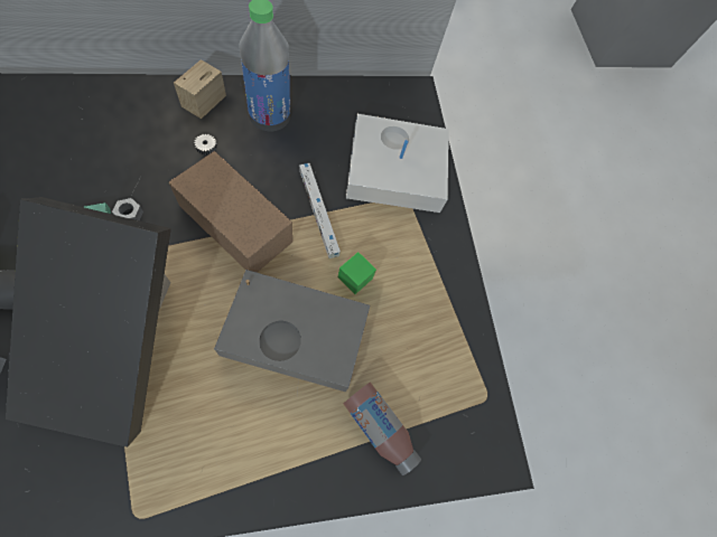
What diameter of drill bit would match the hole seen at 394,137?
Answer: 1.8 inches
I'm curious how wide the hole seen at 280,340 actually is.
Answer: 2.1 inches
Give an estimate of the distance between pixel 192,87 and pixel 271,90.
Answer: 5.3 inches
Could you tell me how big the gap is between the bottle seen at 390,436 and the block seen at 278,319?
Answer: 0.4 inches
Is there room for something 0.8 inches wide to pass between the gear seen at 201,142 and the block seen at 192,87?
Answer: yes
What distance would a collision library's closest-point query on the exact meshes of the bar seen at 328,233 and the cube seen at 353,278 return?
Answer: 0.9 inches
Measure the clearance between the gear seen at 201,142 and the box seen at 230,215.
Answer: 1.7 inches
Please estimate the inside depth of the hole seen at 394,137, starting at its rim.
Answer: 0.5 inches
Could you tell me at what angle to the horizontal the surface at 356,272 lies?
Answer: 0°
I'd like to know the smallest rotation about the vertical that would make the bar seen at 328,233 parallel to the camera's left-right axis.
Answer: 71°
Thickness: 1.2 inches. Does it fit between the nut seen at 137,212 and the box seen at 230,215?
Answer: yes
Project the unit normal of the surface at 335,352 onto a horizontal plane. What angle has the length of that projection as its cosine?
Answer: 90°
